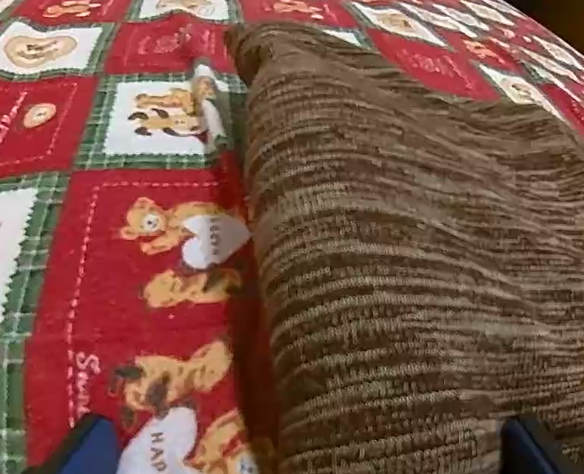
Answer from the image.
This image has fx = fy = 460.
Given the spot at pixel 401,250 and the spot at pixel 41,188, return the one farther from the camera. The spot at pixel 41,188.
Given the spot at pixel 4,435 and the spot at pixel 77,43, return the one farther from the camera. The spot at pixel 77,43.
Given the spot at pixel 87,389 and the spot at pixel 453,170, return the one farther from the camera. The spot at pixel 453,170.
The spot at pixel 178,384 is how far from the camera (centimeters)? 11.6 centimeters.
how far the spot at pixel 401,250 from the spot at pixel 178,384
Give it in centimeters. 6.9 centimeters.
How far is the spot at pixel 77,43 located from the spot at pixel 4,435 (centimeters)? 25.9 centimeters.
